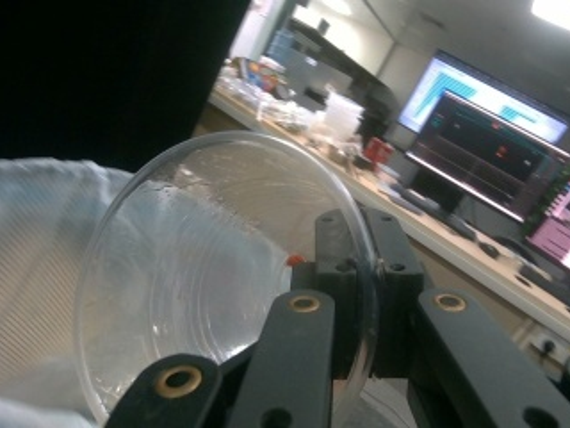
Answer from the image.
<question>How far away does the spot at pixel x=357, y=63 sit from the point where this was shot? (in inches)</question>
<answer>170.3 in.</answer>
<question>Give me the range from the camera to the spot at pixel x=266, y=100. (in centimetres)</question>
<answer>165.5 cm.</answer>
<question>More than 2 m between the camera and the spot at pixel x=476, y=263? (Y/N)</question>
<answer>N.</answer>
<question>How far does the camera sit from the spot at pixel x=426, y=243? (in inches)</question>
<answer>53.6 in.</answer>
